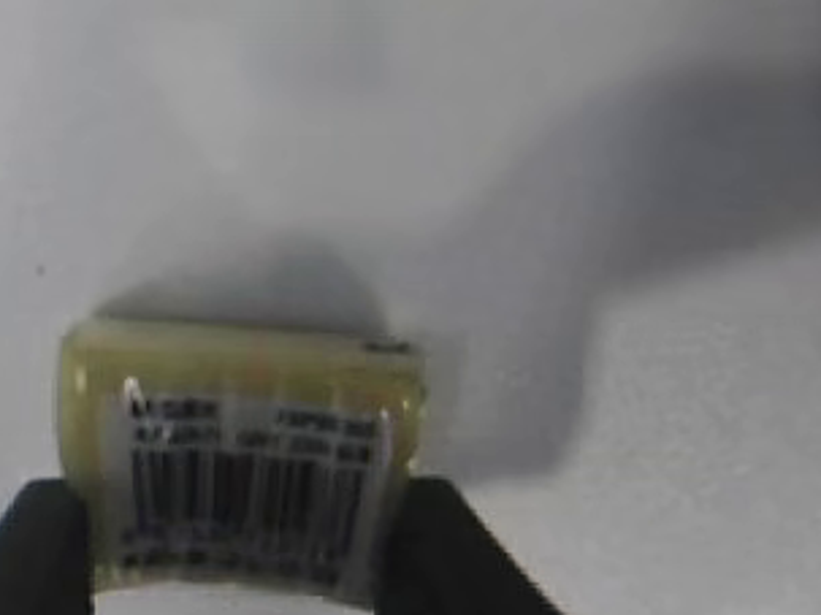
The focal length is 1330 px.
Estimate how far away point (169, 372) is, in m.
0.112
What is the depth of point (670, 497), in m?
0.127
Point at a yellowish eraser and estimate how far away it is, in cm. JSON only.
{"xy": [226, 453], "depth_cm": 11.2}
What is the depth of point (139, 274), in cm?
12.3
